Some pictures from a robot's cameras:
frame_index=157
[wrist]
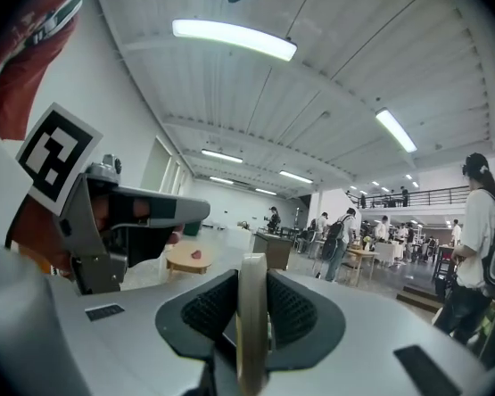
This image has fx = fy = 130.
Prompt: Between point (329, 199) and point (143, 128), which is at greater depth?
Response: point (329, 199)

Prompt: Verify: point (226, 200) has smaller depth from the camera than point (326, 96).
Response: no

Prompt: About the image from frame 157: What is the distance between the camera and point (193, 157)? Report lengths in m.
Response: 4.98

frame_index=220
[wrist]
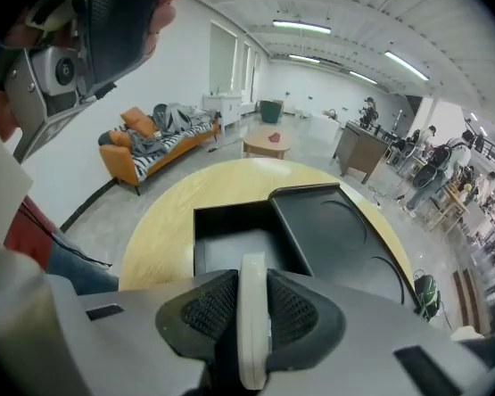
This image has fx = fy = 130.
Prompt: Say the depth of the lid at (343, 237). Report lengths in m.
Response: 0.15

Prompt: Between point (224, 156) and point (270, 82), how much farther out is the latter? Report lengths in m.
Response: 3.03

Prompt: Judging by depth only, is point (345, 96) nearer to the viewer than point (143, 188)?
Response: no

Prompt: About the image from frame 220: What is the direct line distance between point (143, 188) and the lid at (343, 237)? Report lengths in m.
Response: 1.87

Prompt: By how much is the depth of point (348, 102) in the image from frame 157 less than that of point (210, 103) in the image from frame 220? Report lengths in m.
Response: 1.21

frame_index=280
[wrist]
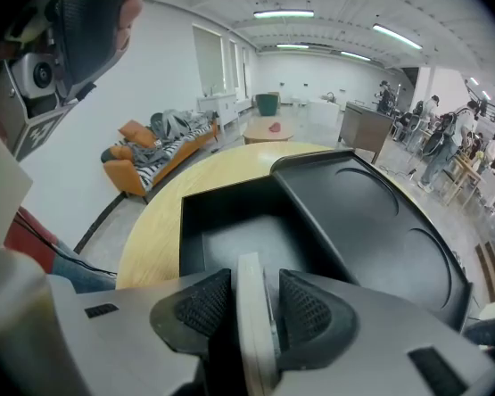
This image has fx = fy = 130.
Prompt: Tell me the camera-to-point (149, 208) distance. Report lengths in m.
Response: 0.23

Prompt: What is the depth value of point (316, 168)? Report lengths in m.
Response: 0.15

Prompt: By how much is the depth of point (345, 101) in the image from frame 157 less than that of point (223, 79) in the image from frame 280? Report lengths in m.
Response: 2.19

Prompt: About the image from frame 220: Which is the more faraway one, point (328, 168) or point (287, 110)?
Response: point (287, 110)

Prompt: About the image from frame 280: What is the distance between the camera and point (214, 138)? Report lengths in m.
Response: 2.73

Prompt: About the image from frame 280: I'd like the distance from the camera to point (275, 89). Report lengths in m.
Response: 5.39

